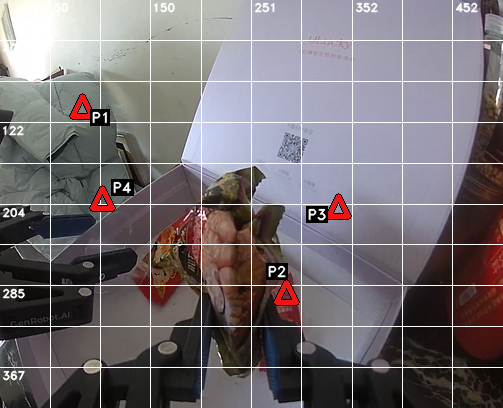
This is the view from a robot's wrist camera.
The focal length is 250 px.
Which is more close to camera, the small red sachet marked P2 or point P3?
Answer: point P3
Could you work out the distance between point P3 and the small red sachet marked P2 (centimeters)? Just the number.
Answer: 8.0
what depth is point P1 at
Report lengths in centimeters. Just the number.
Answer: 55.5
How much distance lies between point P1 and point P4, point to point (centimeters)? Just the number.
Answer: 29.1
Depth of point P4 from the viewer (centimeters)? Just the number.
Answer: 65.0
